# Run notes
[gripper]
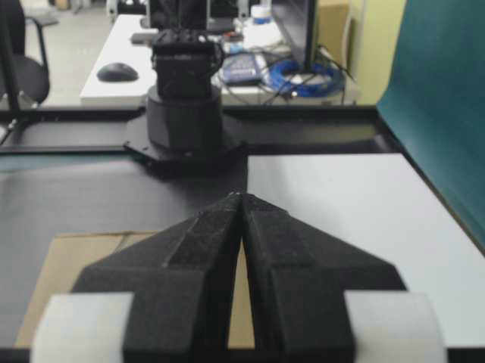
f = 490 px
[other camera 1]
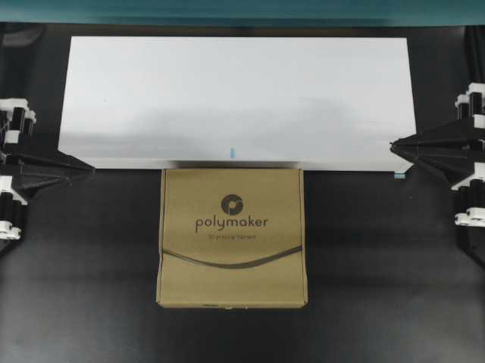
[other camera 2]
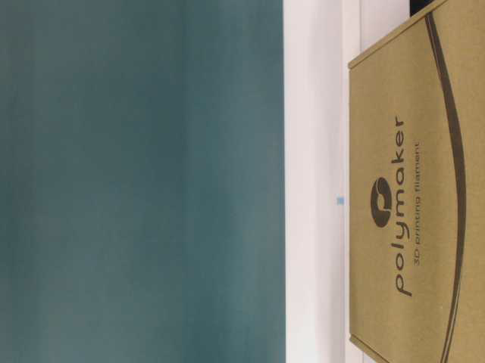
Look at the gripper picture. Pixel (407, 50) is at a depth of 0.849 m.
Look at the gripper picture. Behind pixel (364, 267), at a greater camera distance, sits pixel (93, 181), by 0.632 m.
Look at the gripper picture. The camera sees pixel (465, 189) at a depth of 0.675 m.
